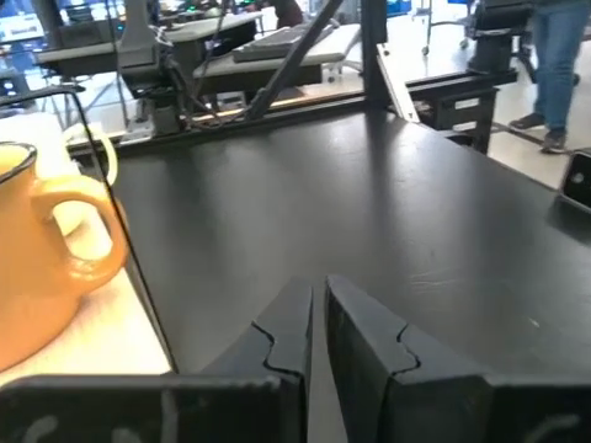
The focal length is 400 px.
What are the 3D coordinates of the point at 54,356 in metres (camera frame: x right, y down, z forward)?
(-0.131, 0.074, 0.210)

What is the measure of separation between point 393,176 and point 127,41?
0.443 m

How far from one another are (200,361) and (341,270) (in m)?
0.127

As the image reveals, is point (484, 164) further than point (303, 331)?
Yes

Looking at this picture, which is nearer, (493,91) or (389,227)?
(389,227)

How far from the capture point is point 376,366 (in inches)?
2.53

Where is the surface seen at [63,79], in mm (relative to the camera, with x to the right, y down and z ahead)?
(-619, -379, 1036)

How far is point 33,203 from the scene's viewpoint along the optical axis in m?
0.201

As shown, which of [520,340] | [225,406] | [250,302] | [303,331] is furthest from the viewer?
[250,302]

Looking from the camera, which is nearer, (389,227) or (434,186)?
(389,227)

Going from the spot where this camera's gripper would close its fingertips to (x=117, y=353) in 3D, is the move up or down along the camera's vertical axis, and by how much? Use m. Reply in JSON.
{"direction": "down", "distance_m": 0.051}

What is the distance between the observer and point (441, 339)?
24.7 centimetres

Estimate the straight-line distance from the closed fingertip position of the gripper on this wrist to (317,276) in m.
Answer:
0.204

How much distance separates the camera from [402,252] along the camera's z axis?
0.326m

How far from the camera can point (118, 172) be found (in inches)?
21.77

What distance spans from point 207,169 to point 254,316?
299 millimetres

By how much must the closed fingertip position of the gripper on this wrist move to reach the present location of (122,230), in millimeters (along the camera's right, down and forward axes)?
(-107, -15, 118)

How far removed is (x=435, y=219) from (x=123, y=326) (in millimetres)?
271

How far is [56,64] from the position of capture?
99.7cm

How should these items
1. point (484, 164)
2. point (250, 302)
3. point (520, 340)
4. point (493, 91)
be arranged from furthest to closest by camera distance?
point (493, 91), point (484, 164), point (250, 302), point (520, 340)

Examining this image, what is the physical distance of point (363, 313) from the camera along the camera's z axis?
80 mm

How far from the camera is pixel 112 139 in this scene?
0.665 metres

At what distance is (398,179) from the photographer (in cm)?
44.3

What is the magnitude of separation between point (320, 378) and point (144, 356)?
0.100m

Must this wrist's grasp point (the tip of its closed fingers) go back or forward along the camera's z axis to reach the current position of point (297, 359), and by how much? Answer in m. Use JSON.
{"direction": "back", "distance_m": 0.048}

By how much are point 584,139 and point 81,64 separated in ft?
8.053

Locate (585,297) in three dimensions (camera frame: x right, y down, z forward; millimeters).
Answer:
(189, 50, 264)
